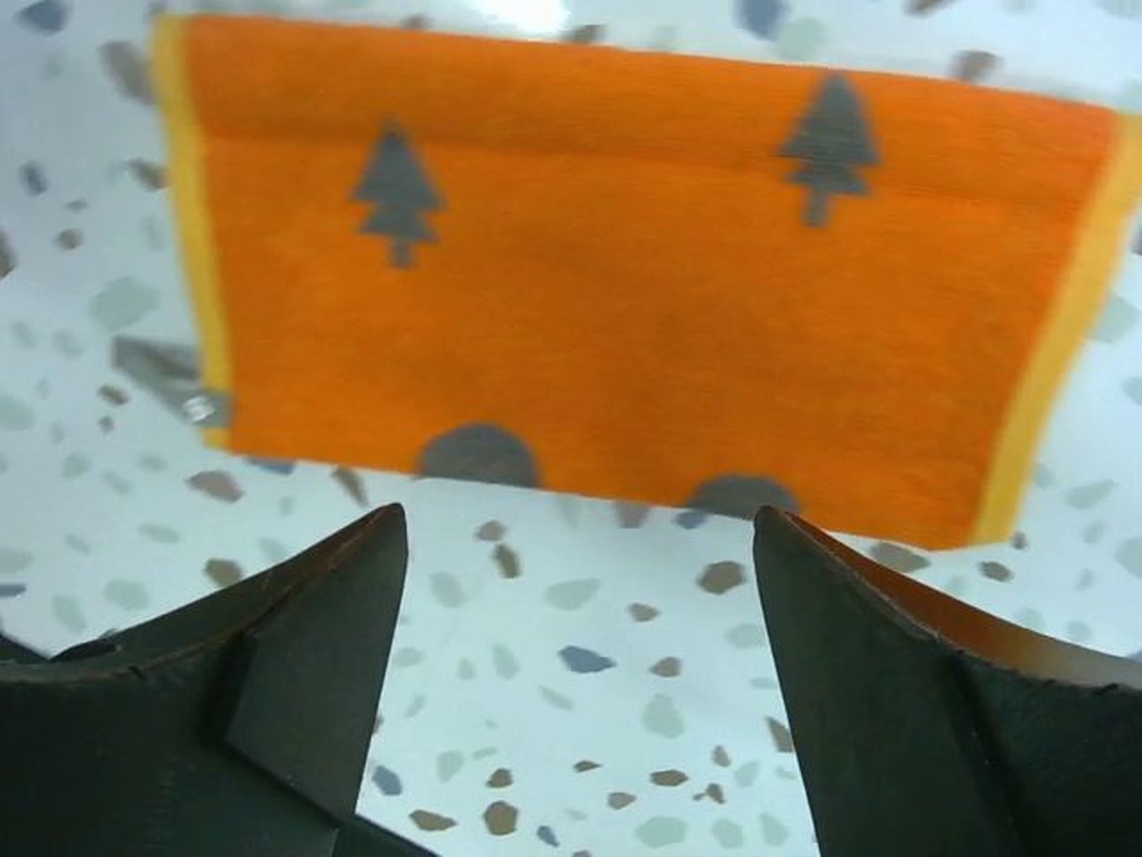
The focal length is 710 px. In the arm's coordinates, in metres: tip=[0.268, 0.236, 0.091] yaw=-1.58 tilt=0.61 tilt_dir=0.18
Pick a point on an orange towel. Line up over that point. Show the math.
Orange towel: pixel (652, 277)
Spot straight below the gripper: (611, 433)
Error right in the picture: about 0.012 m
Error up in the picture: about 0.048 m
Picture right, in the arm's axes = (cos(yaw), sin(yaw)) = (cos(-1.58), sin(-1.58)) = (-0.009, -1.000)
Picture up, in the arm's axes = (-sin(yaw), cos(yaw)) = (1.000, -0.009)
Move = error right * picture right + error up * picture up = 0.012 * (-0.009, -1.000) + 0.048 * (1.000, -0.009) = (0.048, -0.012) m
New position = tip + move = (0.268, 0.236) + (0.048, -0.012) = (0.316, 0.224) m
Distance to move = sqrt(0.048^2 + (-0.012)^2) = 0.049 m
Lined up to begin with (within 0.02 m)? 0.049 >= 0.02, so no
